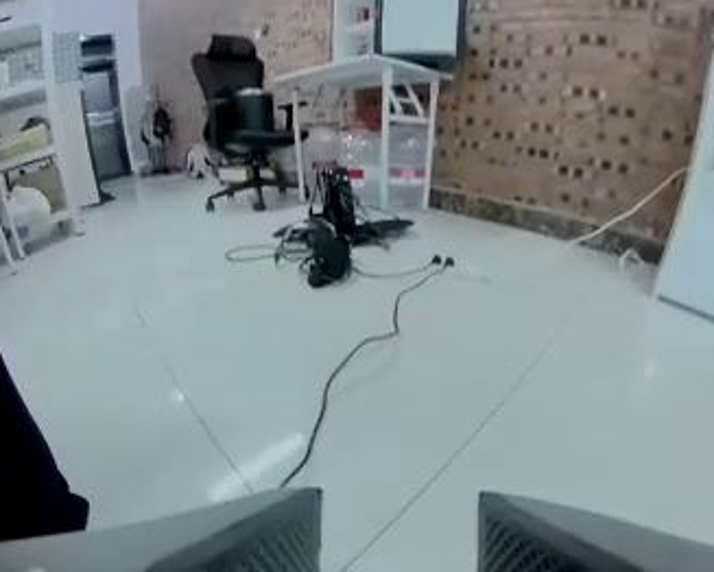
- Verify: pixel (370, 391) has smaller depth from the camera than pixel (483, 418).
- nope
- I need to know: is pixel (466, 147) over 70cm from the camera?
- yep
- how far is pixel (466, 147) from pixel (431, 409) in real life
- My estimate is 158.4cm.
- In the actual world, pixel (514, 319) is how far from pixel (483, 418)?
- It's about 35.9cm.
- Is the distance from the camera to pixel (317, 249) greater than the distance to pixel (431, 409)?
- yep
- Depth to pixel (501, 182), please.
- The camera is 159.5cm from pixel (501, 182).
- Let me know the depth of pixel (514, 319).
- It's 76.6cm away.
